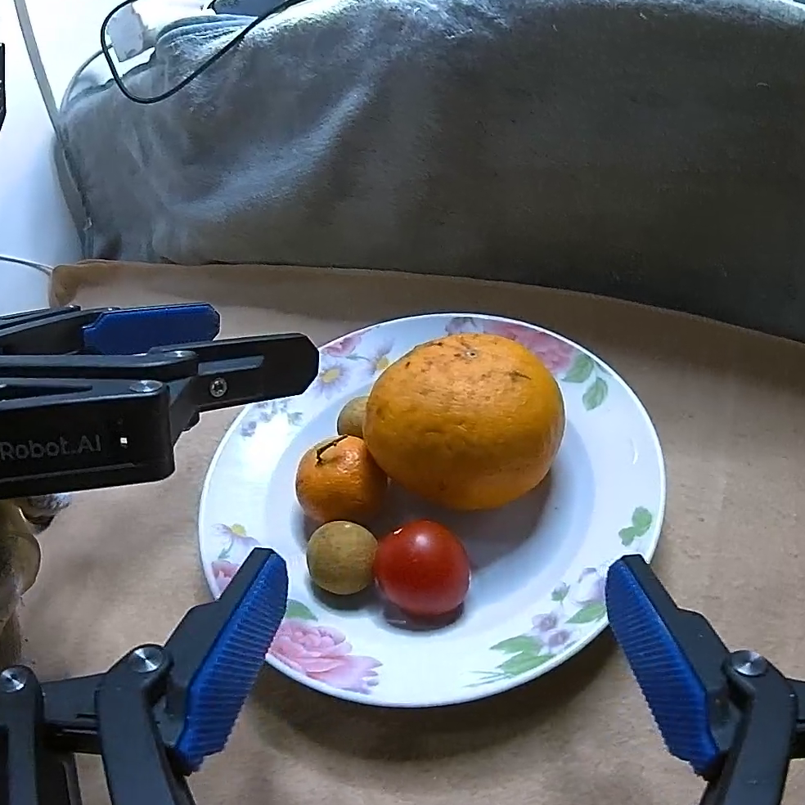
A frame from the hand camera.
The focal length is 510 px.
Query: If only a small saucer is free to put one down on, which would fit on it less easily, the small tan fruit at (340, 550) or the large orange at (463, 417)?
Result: the large orange
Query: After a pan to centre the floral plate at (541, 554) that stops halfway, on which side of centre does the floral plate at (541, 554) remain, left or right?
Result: right
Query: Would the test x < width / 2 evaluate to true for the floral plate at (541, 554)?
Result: no
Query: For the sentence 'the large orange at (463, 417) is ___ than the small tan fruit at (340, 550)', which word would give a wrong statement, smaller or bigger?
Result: smaller
